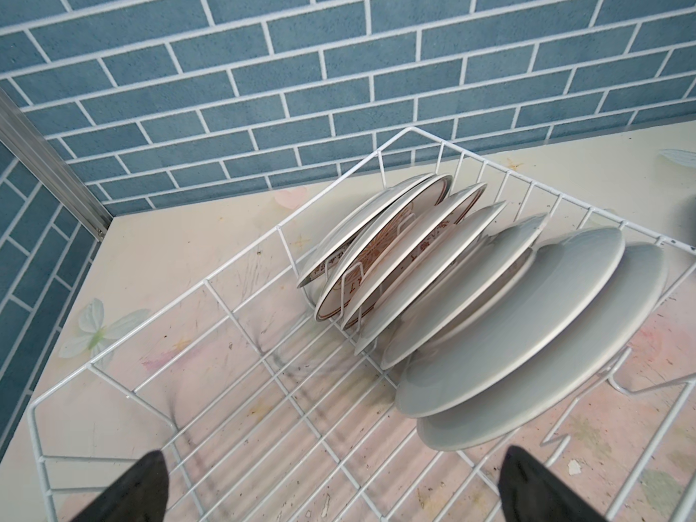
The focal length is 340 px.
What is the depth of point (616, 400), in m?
0.306
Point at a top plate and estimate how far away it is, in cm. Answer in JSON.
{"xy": [449, 372], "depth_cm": 20.8}
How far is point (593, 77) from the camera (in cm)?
47.6
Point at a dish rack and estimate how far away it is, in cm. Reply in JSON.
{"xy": [225, 445], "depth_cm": 33.6}
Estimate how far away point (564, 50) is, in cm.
44.8
